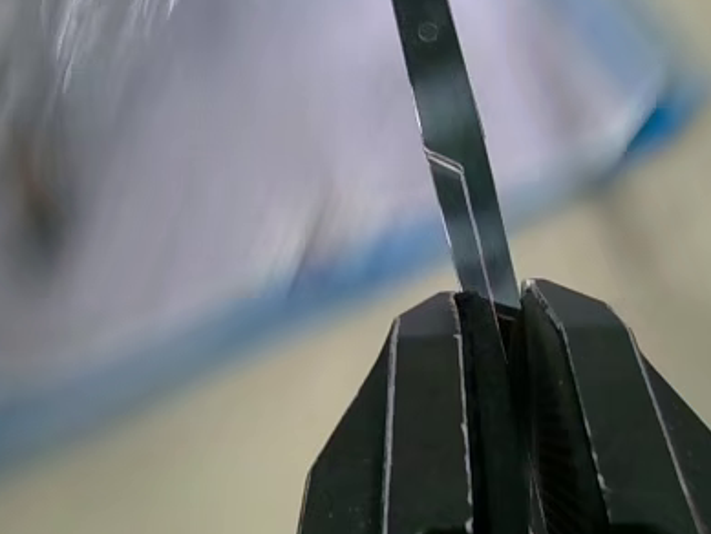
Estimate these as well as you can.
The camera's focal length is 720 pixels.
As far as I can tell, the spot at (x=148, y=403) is 0.165 m from the camera.
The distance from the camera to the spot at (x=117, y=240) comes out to 0.177 m.
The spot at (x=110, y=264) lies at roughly 0.175 m from the camera.
